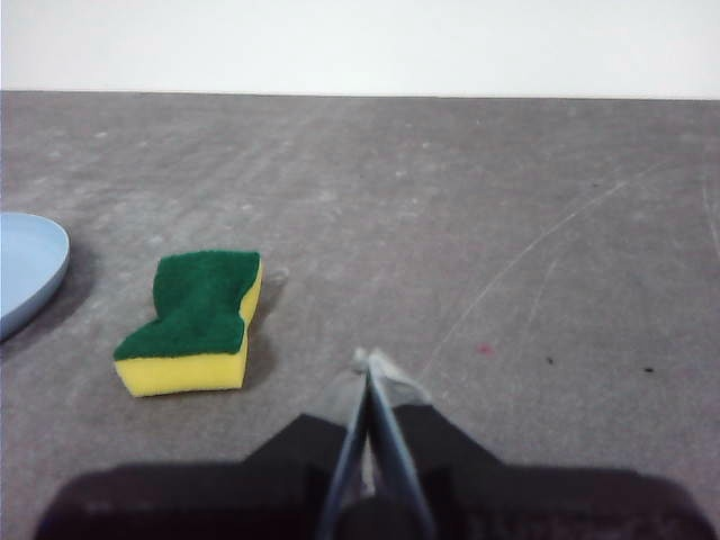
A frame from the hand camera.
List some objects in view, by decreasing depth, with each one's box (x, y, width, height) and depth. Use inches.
- light blue plate: [0, 213, 70, 127]; 15.7 in
- green and yellow sponge: [114, 251, 148, 145]; 11.8 in

